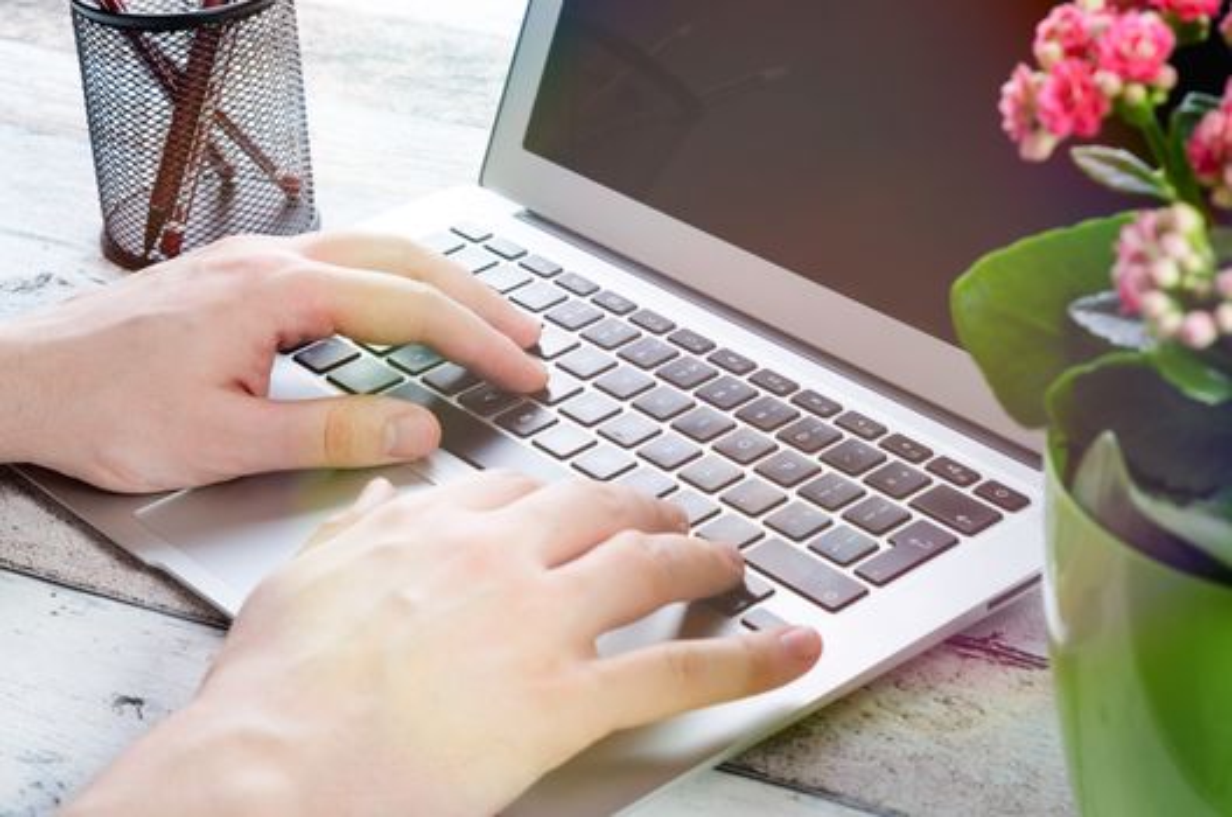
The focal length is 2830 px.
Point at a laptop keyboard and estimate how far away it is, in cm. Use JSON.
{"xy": [687, 435], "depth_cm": 89.9}
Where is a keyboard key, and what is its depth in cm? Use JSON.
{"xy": [479, 437], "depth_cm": 90.6}
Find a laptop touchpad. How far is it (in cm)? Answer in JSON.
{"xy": [257, 519], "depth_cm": 87.1}
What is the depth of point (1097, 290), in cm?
67.3
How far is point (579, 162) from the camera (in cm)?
101.5
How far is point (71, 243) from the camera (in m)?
1.048
